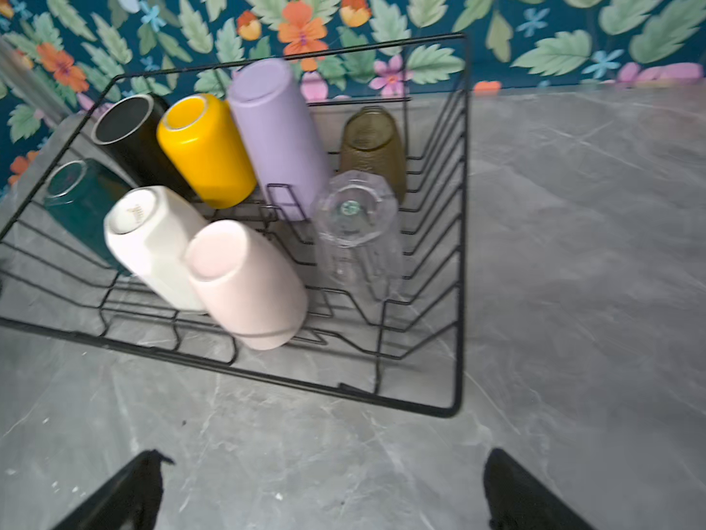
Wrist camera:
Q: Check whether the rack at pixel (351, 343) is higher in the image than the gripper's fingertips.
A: yes
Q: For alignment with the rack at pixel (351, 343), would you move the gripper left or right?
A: right
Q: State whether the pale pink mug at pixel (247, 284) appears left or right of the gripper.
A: left
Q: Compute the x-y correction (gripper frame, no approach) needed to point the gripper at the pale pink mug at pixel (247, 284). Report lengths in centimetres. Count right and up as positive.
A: (-5, -3)
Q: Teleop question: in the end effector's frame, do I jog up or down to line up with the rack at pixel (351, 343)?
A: down
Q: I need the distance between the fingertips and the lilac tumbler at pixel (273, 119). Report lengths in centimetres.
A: 26
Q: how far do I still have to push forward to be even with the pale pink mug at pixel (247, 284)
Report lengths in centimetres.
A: 16
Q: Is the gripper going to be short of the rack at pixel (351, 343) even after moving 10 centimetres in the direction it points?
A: yes
